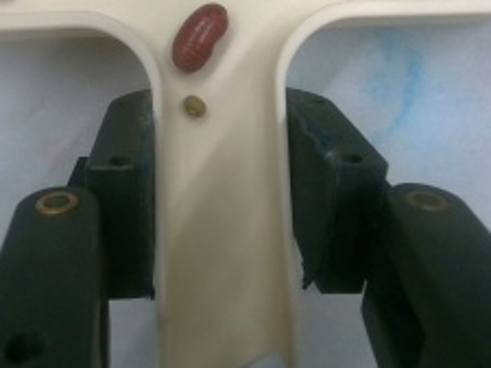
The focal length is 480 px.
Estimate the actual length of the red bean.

1.6 cm

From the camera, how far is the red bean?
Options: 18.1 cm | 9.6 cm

9.6 cm

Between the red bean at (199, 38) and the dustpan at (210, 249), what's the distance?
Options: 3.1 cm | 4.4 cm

4.4 cm

